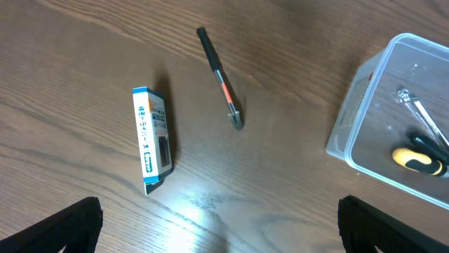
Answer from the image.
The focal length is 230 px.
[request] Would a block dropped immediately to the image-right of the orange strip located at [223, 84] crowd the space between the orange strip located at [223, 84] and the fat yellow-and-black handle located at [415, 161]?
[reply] Yes.
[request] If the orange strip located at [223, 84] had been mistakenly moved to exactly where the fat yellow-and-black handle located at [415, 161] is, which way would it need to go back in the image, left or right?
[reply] Left.
